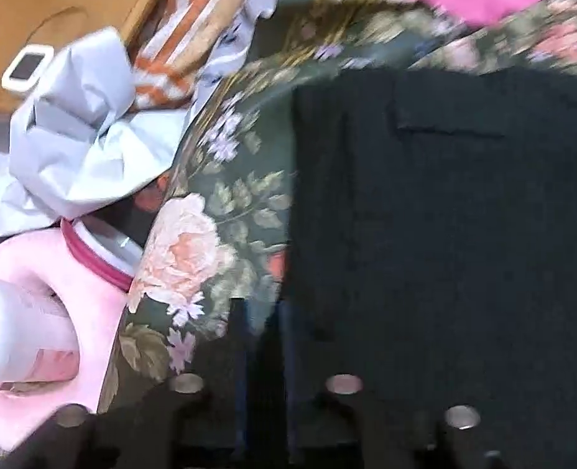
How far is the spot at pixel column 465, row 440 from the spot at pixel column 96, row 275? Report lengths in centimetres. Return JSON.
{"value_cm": 24.0}

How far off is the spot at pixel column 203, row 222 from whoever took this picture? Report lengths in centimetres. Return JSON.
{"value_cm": 15.4}

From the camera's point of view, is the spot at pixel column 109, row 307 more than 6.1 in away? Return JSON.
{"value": true}

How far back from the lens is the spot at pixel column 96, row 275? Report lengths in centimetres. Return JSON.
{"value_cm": 23.7}

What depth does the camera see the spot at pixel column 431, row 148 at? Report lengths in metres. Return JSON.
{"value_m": 0.144}

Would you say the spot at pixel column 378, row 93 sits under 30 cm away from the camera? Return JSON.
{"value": true}

